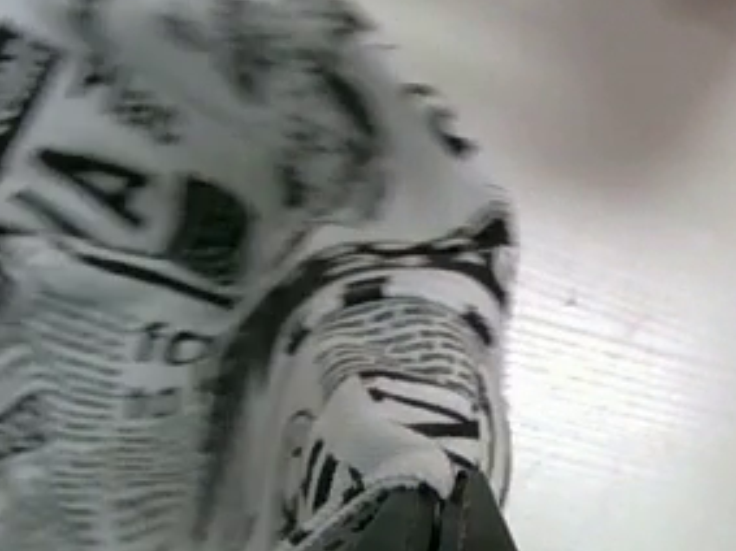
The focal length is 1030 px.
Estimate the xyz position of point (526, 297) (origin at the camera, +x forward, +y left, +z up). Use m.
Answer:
(0.445, -0.069, -0.010)

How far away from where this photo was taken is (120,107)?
422mm

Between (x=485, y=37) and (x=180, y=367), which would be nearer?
(x=180, y=367)

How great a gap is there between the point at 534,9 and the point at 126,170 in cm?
20.3

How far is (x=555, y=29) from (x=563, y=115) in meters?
0.043

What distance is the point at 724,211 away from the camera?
0.471 meters

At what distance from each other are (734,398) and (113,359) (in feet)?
0.868

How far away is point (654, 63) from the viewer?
1.604ft

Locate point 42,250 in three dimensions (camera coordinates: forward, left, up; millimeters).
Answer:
(403, 121, 8)

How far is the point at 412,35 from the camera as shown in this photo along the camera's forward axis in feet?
1.556

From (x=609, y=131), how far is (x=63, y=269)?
0.806 feet

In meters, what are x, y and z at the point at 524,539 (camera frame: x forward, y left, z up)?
(0.414, -0.064, -0.109)

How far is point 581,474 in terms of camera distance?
425 millimetres

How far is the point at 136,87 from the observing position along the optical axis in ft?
1.383

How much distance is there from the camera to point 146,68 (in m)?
0.419

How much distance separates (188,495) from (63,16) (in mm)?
195

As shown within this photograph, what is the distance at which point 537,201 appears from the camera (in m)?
0.460

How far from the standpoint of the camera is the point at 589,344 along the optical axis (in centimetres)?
44.3

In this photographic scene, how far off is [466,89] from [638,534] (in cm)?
21.1
